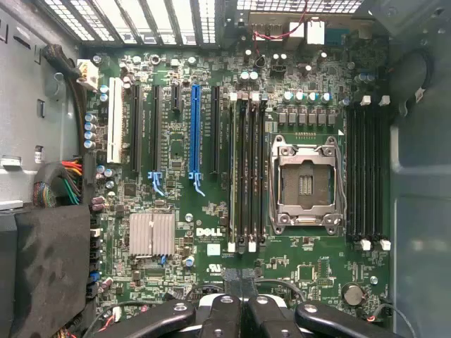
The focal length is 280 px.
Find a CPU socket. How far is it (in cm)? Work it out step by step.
Pixel: (307, 197)
Edges: (307, 225), (308, 145)
Apparent size = sqrt((308 - 307)^2 + (225 - 145)^2) = 80 px
Physical size ≈ 8.4 cm
Distance = focal length * physical size / apparent size = 280 * 8.4 / 80 = 29.4 cm
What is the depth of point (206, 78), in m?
0.298
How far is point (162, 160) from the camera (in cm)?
29.4
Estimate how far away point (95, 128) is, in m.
0.292
